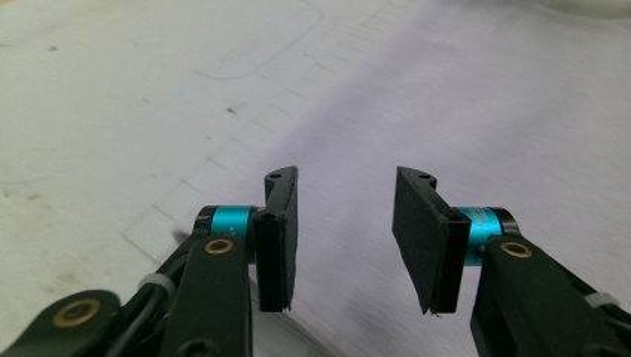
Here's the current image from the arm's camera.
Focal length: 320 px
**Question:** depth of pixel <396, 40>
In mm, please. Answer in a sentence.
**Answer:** From the viewpoint of this photo, pixel <396, 40> is 280 millimetres away.

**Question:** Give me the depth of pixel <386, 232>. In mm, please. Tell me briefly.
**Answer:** Measured from the camera, pixel <386, 232> is 166 millimetres away.

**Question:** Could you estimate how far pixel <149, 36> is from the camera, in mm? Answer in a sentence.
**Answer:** The distance between the camera and pixel <149, 36> comes out to 260 millimetres.

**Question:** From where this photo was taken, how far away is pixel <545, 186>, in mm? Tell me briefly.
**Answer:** The distance between the lens and pixel <545, 186> is 192 millimetres.

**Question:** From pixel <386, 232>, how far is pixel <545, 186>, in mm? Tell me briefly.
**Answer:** The Euclidean distance from pixel <386, 232> to pixel <545, 186> measures 107 millimetres.

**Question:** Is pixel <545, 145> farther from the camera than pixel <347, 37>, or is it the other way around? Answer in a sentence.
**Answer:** In this photo, of pixel <545, 145> and pixel <347, 37>, the more distant one is pixel <347, 37>.

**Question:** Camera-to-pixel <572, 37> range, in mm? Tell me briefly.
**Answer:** The depth of pixel <572, 37> is 310 millimetres.

